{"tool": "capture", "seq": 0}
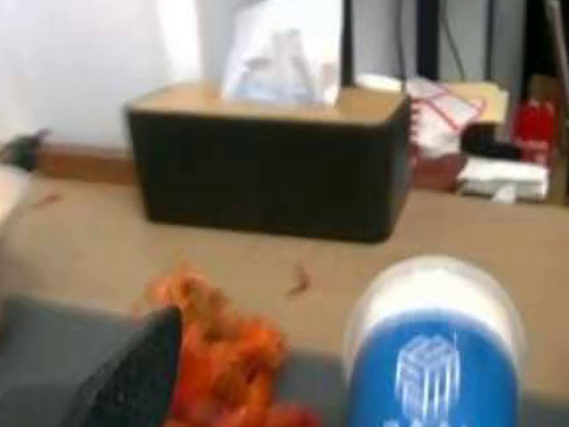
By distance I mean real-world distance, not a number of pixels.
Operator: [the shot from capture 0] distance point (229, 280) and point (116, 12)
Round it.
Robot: It comes to 24 cm.
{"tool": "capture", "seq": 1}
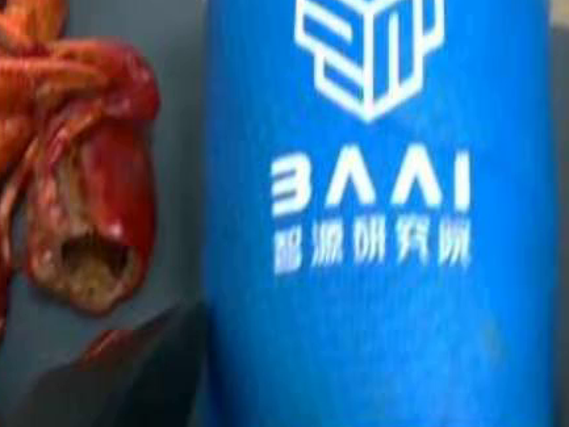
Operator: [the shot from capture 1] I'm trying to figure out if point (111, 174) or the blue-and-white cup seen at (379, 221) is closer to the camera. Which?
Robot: The blue-and-white cup seen at (379, 221) is closer to the camera.
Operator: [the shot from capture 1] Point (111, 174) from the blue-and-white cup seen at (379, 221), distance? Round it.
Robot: They're about 8 cm apart.
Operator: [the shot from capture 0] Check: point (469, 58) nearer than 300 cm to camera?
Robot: yes
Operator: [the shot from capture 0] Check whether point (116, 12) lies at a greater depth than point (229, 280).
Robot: yes
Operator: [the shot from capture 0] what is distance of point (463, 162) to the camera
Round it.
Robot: I'd say 95 cm.
